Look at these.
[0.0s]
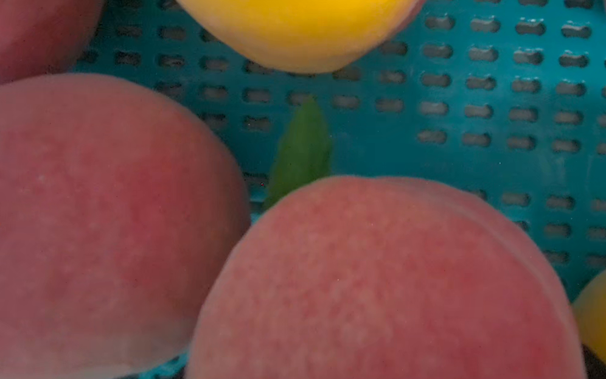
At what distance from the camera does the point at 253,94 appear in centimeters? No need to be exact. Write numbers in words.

Fifteen centimetres.

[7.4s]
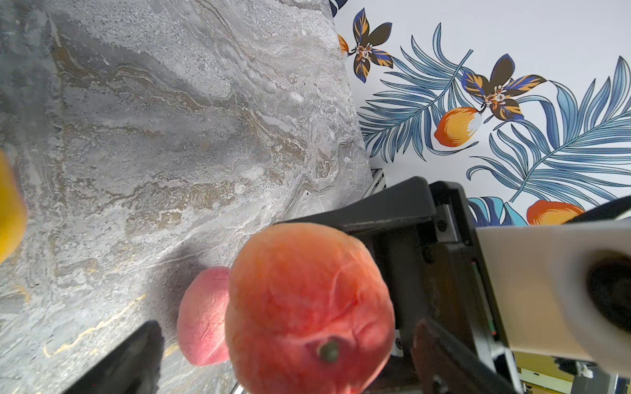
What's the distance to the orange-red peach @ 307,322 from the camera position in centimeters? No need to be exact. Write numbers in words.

Nine centimetres.

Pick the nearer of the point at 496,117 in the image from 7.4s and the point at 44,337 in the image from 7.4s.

The point at 44,337 in the image from 7.4s.

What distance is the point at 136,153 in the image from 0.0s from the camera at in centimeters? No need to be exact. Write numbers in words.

Ten centimetres.

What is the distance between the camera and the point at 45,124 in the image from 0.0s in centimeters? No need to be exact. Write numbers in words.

Nine centimetres.

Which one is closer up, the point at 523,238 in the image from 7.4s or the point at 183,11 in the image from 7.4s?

The point at 523,238 in the image from 7.4s.

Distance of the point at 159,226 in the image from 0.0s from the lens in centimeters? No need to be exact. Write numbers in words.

Ten centimetres.

